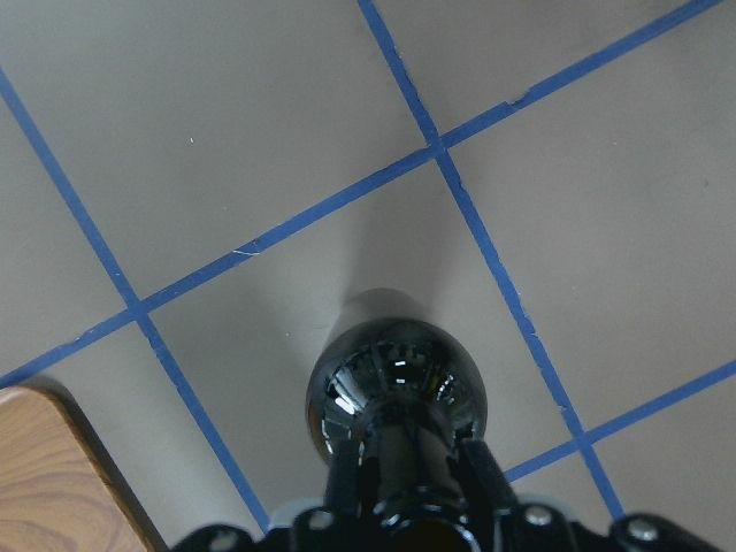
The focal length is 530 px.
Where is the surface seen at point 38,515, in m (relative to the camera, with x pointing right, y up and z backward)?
(-0.257, -0.186, -0.412)

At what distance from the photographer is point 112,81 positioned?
0.364 m

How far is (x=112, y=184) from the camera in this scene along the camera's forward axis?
0.375 m

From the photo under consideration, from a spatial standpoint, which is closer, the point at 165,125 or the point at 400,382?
the point at 400,382

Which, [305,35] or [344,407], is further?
[305,35]

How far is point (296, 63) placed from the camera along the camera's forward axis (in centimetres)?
36.1

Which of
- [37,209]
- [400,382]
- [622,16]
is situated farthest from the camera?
[37,209]

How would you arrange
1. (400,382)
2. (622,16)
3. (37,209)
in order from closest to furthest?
(400,382)
(622,16)
(37,209)

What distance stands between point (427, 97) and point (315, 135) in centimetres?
8.0

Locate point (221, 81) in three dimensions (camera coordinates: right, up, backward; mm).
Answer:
(-101, 133, -363)

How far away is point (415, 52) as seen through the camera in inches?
14.13

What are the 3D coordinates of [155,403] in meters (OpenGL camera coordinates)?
(-0.160, -0.095, -0.398)

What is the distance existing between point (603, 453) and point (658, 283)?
0.436ft

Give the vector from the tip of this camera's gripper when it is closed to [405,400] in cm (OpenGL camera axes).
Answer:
(0.1, 1.3, -3.3)

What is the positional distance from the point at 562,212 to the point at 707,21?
15.6 centimetres

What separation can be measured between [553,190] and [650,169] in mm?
67

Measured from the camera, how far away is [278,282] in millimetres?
384

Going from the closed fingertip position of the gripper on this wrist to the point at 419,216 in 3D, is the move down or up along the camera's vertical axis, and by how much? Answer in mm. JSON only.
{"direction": "up", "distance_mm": 99}

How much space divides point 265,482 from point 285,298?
5.66 inches

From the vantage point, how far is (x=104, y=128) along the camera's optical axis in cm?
36.9

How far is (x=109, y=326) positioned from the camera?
390 millimetres

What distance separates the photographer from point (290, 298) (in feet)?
1.264

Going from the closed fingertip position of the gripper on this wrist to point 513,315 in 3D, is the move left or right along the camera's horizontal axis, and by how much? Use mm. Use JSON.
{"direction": "right", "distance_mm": 91}

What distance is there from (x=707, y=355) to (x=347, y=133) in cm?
30.5

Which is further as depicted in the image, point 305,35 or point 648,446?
point 648,446

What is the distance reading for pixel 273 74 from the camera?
1.189ft

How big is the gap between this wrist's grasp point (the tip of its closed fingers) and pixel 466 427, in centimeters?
5.6
